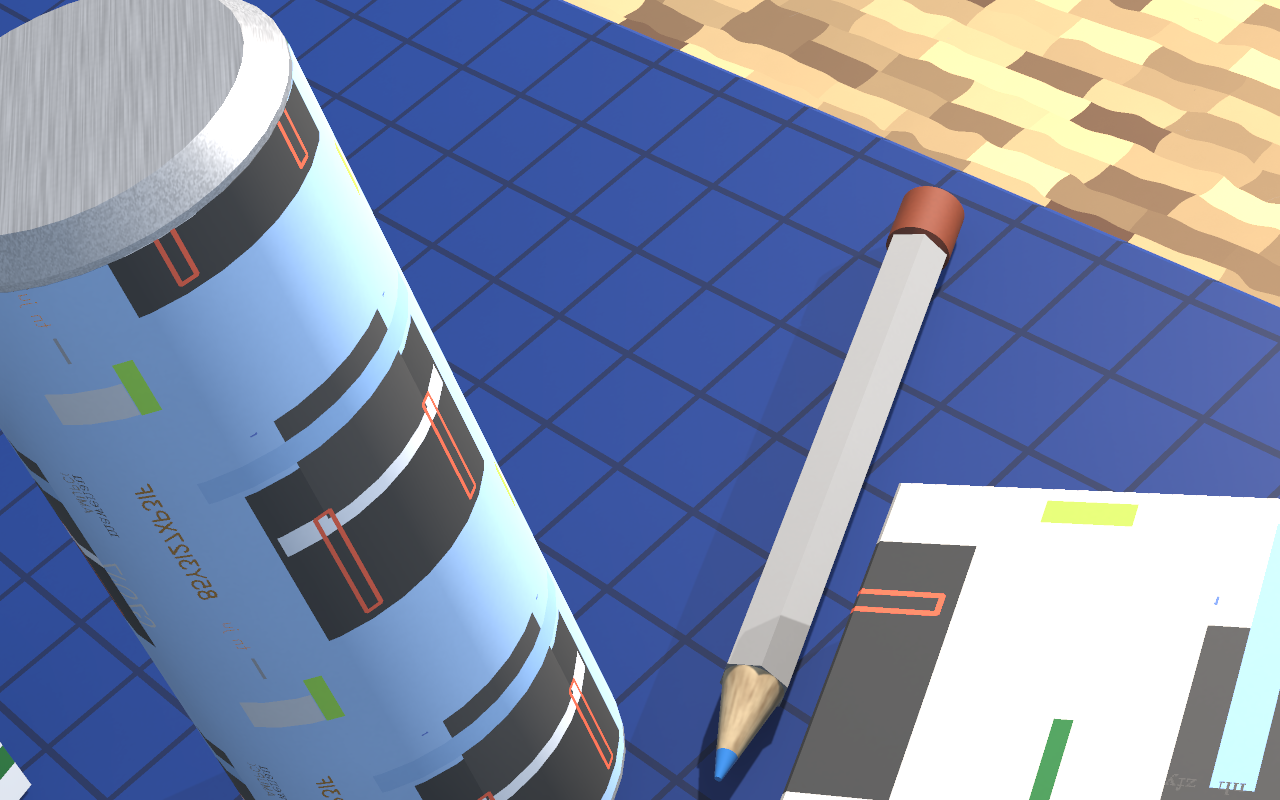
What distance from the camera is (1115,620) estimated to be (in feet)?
1.213

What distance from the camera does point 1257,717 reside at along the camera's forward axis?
1.153 feet

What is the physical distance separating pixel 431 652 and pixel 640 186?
0.165 metres

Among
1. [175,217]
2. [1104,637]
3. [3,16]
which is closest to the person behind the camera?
[175,217]

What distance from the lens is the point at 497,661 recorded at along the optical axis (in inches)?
14.72

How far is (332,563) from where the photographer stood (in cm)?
34.9

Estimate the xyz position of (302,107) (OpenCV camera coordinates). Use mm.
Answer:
(-39, -34, 330)

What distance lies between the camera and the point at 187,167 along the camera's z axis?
0.316 meters

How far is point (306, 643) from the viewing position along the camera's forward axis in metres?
0.355

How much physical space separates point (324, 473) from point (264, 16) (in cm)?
5.5

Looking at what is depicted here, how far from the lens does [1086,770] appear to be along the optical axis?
35.4 cm

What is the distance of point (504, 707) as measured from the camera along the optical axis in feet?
1.238

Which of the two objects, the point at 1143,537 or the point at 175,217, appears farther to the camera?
the point at 1143,537

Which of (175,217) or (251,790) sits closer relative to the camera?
(175,217)

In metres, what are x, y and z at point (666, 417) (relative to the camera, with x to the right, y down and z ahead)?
(0.004, 0.003, 0.464)

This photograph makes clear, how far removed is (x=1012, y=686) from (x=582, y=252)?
160mm

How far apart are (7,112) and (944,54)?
4.357ft

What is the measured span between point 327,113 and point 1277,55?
106.4 centimetres

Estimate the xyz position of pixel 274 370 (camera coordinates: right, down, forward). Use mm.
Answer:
(-43, -3, 331)

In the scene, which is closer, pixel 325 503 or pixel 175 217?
pixel 175 217

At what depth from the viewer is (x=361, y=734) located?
36.7 cm

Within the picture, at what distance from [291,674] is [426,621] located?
1.8 cm

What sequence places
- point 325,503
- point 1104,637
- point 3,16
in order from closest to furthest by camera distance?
1. point 325,503
2. point 1104,637
3. point 3,16
